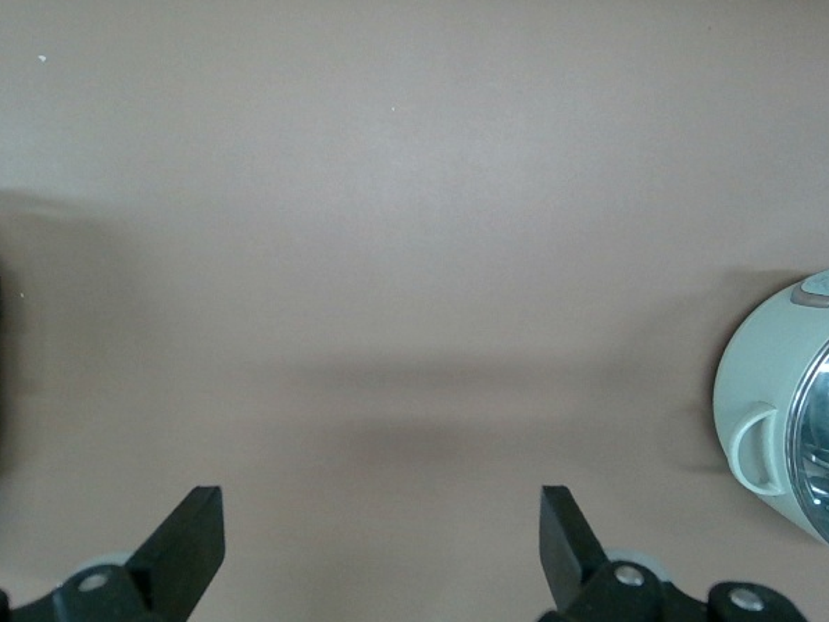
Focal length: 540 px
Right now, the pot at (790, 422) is 16.0 inches from the gripper tips.
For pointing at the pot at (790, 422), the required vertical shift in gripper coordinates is down.
